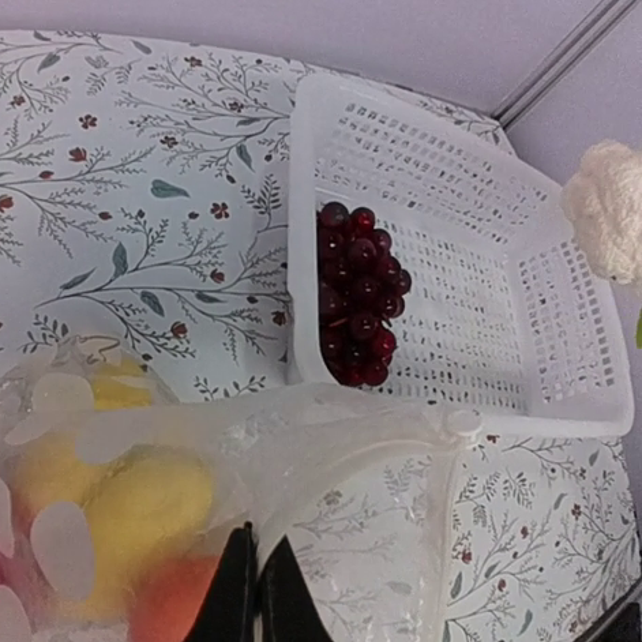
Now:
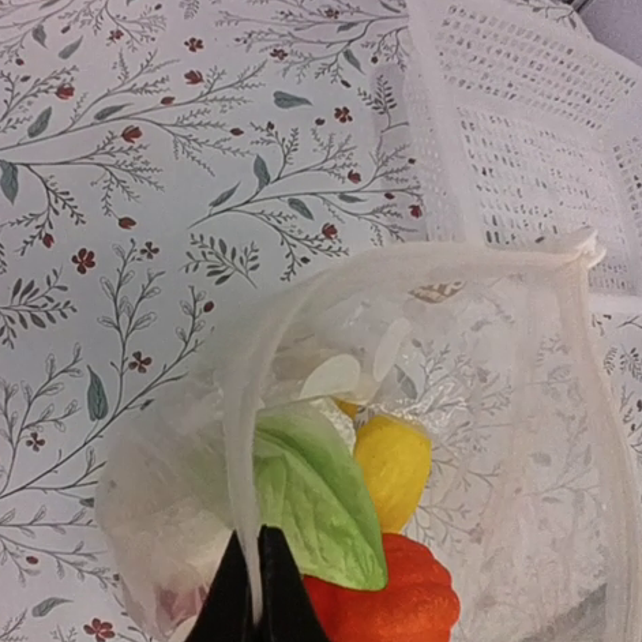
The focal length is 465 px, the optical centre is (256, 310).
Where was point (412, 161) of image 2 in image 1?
[284, 265]
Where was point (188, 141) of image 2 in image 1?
[55, 218]
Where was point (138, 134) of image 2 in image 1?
[9, 204]
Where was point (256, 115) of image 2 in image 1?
[129, 201]
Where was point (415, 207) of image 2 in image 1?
[278, 314]
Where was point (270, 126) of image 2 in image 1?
[140, 214]
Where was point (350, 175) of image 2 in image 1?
[214, 274]
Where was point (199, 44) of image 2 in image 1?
[93, 122]
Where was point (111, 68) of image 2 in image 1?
[3, 134]
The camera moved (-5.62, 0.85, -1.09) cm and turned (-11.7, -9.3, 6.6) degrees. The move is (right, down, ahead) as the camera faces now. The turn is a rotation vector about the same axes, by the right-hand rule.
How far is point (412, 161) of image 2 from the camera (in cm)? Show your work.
Match in image 1: (284, 265)
Lens distortion: too large to triangulate
Estimated depth ≈ 35.7 cm
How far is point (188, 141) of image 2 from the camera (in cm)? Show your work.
Match in image 1: (55, 218)
Lens distortion: too large to triangulate
Estimated depth ≈ 32.9 cm
